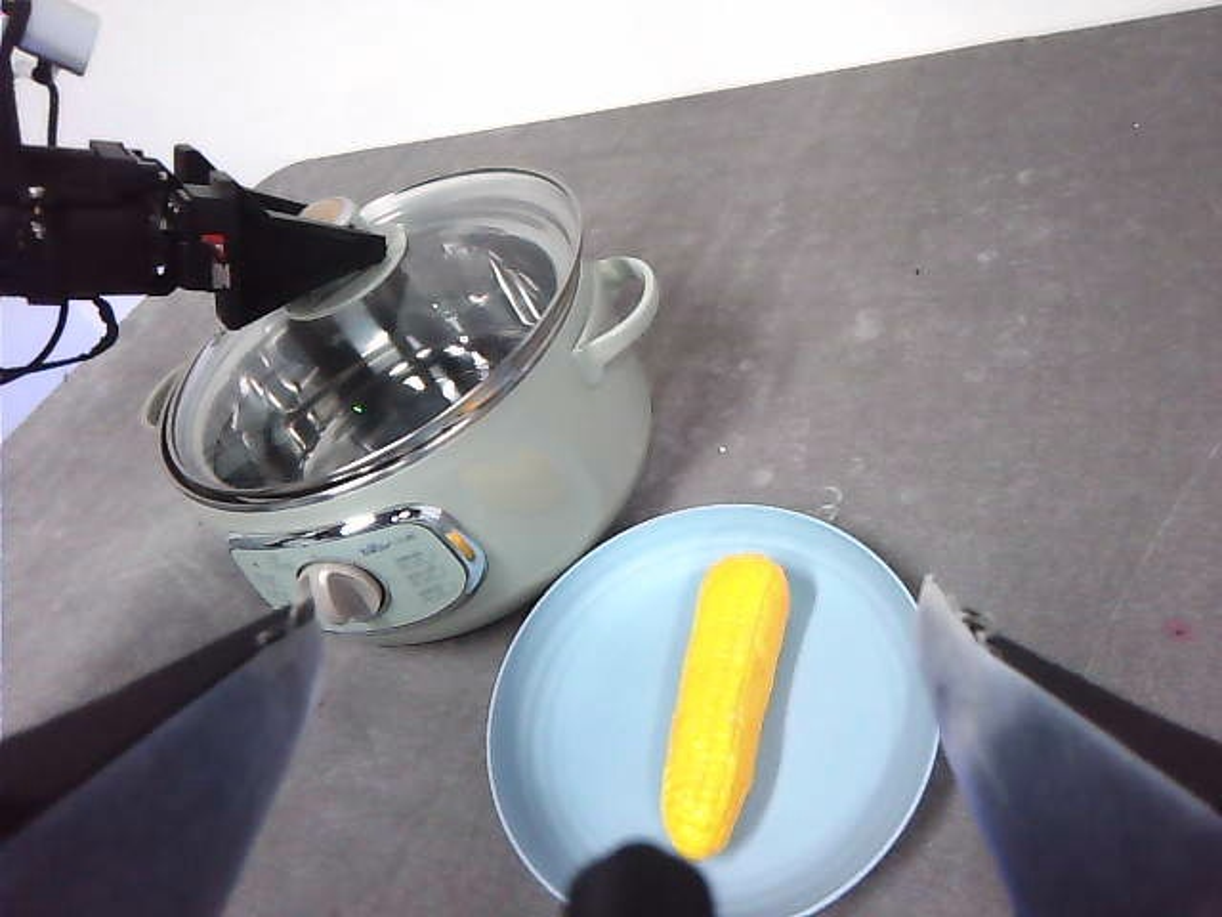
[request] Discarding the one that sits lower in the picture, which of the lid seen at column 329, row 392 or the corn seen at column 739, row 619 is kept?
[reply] the lid
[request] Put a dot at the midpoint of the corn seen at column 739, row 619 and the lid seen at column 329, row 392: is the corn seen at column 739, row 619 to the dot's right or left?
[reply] right
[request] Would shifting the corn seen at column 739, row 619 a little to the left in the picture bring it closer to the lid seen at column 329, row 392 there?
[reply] yes
